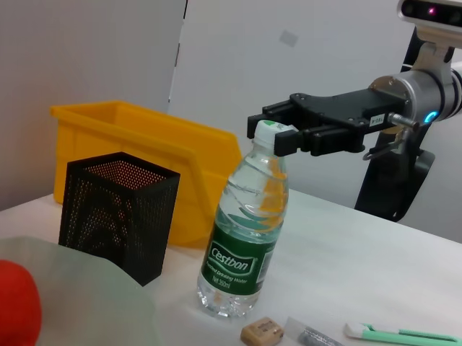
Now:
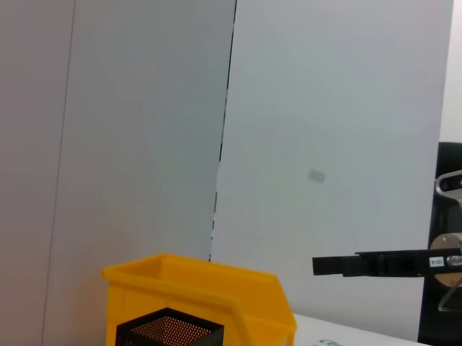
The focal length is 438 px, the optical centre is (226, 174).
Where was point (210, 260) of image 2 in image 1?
[167, 113]
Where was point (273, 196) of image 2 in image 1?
[240, 54]
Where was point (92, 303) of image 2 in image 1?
[39, 142]
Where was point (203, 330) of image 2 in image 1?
[158, 176]
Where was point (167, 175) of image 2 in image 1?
[126, 14]
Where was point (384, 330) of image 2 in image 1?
[326, 195]
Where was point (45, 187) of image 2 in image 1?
out of view
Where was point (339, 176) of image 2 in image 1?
[312, 41]
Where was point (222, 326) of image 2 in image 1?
[178, 174]
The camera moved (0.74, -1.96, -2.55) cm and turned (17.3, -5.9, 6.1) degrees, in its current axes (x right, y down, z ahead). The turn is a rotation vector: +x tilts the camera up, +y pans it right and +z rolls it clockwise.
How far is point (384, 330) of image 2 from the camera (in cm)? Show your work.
Same point in image 1: (326, 195)
Lens distortion: small
With the camera's turn undone = (326, 195) rotated by (-17.3, 5.9, -6.1) degrees = (392, 322)
Disparity in x = 392 - 384 = 8 px, too small to triangulate
Depth by eye: about 80.1 cm
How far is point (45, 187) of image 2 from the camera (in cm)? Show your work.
Same point in image 1: out of view, so can't triangulate
Depth by eye: about 52.6 cm
